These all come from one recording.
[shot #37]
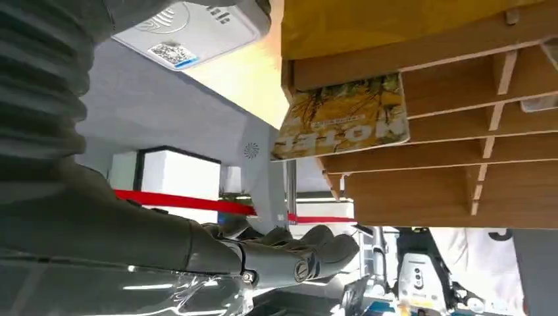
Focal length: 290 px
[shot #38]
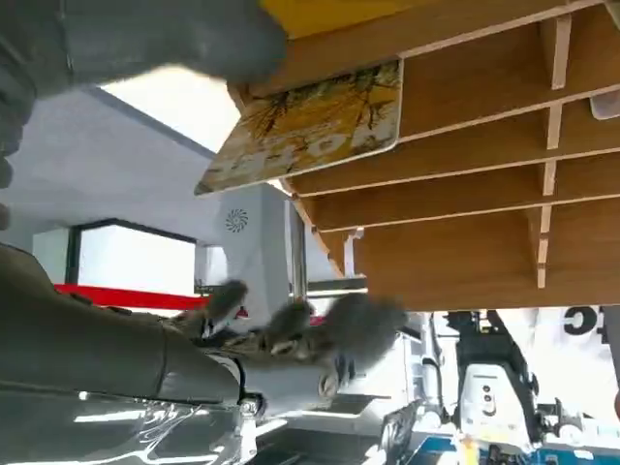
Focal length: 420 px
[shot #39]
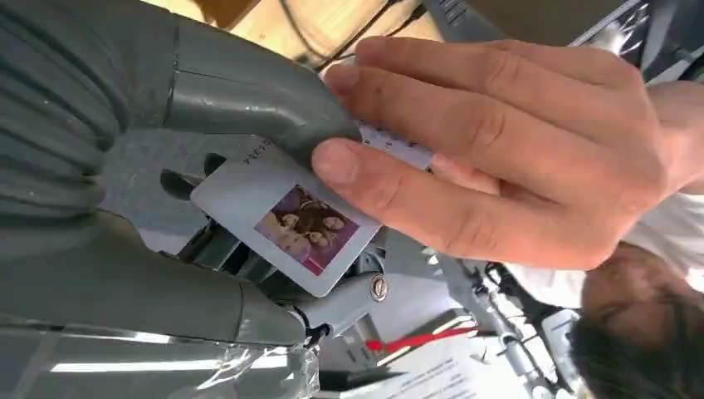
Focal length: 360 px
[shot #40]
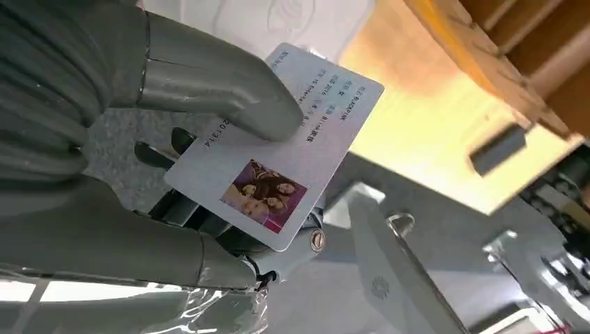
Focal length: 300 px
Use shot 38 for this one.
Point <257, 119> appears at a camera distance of five inches.
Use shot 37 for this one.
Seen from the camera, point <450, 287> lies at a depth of sixty-nine inches.
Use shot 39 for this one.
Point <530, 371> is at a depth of sixty-nine inches.
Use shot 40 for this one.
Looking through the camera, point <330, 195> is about sixty-two inches away.
